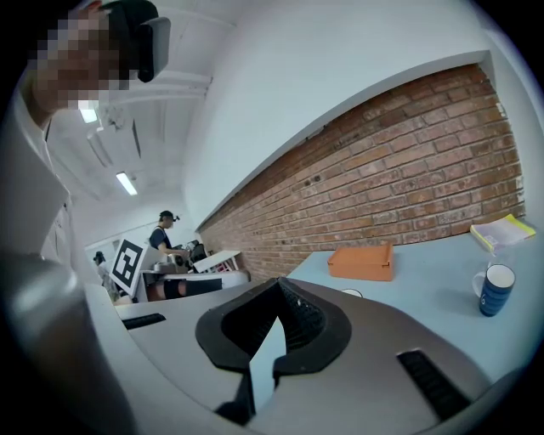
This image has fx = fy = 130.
Q: Which object lies further away from the lens, the point at (194, 149) or the point at (200, 121)? Answer in a sentence.
A: The point at (194, 149) is the more distant one.
Q: Give me the depth of the point at (180, 153). Tell me briefly.
A: Depth: 2.53 metres.
Q: Depth to the point at (396, 200), please. Answer in a sentence.
A: Its depth is about 0.44 metres.
Q: Can you tell me which is farther away, the point at (194, 193) or the point at (350, 162)? Tell me briefly.
A: The point at (194, 193), I'd say.
Q: what depth is the point at (376, 172) at
Tell me briefly.
A: Maybe 0.47 metres.
